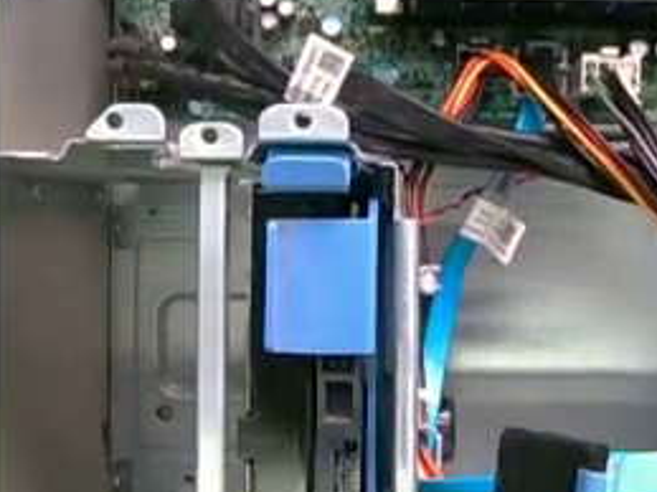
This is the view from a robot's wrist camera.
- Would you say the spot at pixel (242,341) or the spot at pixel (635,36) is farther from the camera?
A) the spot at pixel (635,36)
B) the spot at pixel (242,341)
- A) the spot at pixel (635,36)
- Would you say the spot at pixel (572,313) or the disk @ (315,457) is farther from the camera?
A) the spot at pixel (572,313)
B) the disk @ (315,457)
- A) the spot at pixel (572,313)
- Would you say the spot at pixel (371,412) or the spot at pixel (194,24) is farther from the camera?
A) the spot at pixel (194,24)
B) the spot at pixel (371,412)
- A) the spot at pixel (194,24)
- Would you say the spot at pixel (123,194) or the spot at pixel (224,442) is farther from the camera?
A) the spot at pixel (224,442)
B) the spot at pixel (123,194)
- B) the spot at pixel (123,194)
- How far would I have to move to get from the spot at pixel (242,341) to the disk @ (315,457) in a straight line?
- 2.7cm
